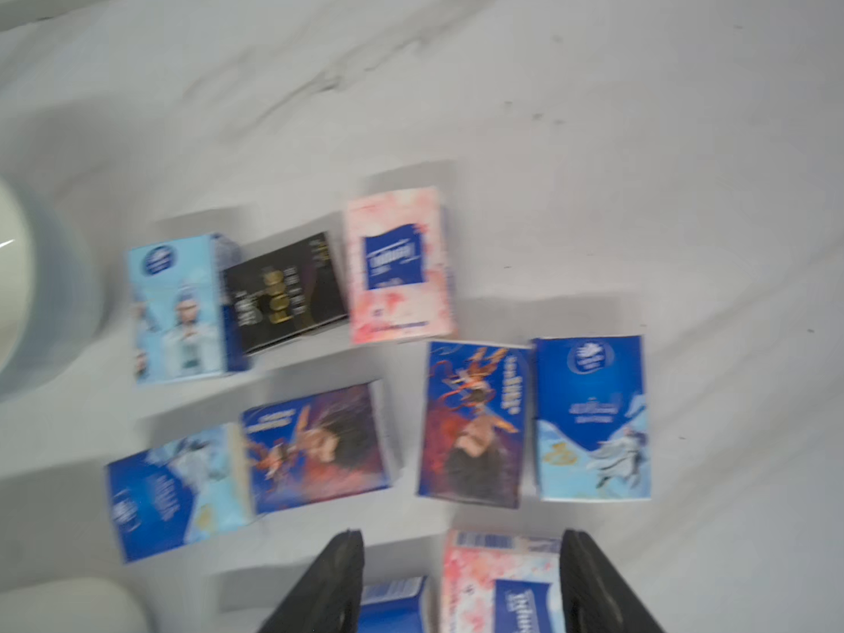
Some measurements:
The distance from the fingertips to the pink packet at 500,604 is 12 centimetres.
